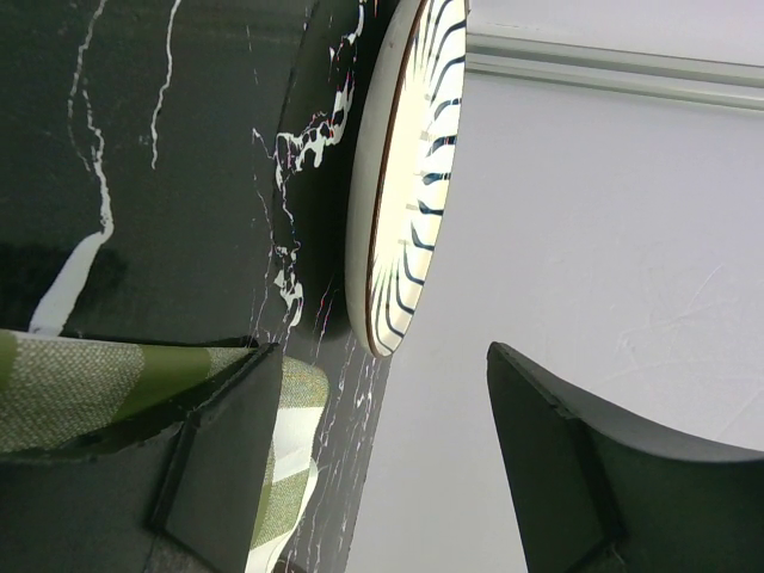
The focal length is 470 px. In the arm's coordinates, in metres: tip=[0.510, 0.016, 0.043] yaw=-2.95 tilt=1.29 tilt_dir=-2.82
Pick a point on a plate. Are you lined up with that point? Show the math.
Plate: at (410, 122)
Spot straight below the gripper: (277, 330)
Offset right in the picture ≈ 0.149 m
Offset up in the picture ≈ 0.012 m
Picture right, in the arm's axes = (cos(yaw), sin(yaw)) = (cos(-2.95), sin(-2.95)) = (-0.982, -0.190)
Picture up, in the arm's axes = (-sin(yaw), cos(yaw)) = (0.190, -0.982)
Move = offset right × picture right + offset up × picture up = 0.149 × (-0.982, -0.190) + 0.012 × (0.190, -0.982) = (-0.144, -0.040) m
Target = tip + move = (0.510, 0.016) + (-0.144, -0.040) = (0.366, -0.024) m
Length of the move = √((-0.144)² + (-0.040)²) = 0.149 m
Lined up (within 0.02 m)? 0.149 ≥ 0.02, so no
